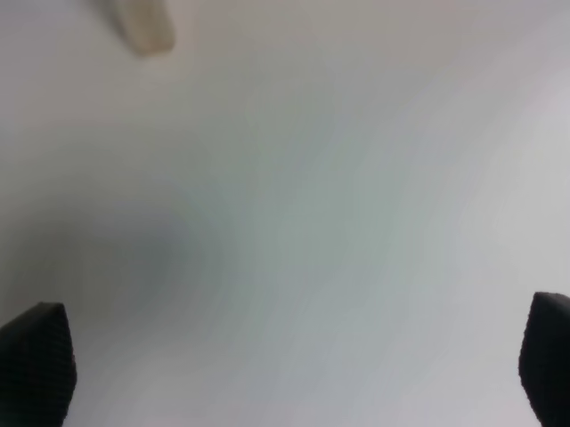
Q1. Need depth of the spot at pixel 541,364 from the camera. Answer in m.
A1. 0.115 metres

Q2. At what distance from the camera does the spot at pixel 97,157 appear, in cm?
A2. 44.9 centimetres

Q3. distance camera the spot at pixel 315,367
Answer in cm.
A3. 39.3 centimetres

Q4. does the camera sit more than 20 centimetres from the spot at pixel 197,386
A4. yep

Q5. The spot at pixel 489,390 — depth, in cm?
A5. 40.4 centimetres

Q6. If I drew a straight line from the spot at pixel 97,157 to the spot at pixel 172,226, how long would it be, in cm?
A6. 8.8 centimetres

